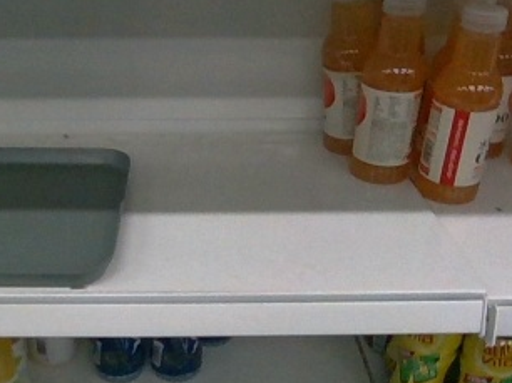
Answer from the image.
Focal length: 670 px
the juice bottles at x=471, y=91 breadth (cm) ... 6
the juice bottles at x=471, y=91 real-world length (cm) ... 20
